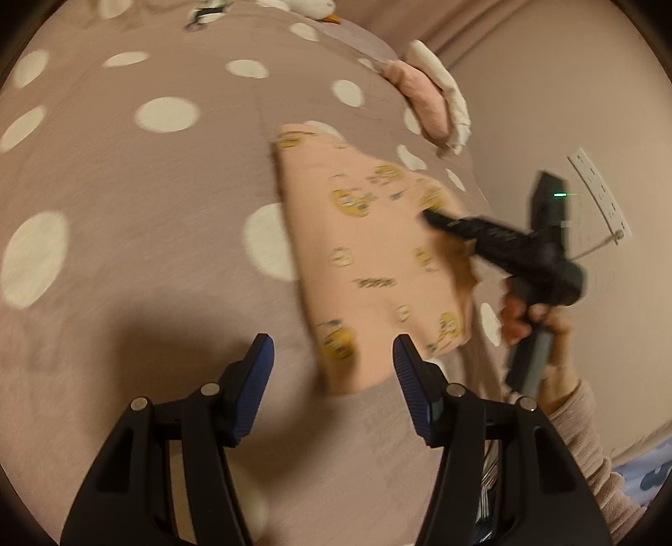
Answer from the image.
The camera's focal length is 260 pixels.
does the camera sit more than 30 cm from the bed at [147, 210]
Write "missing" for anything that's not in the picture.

no

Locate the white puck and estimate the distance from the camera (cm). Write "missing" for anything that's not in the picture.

missing

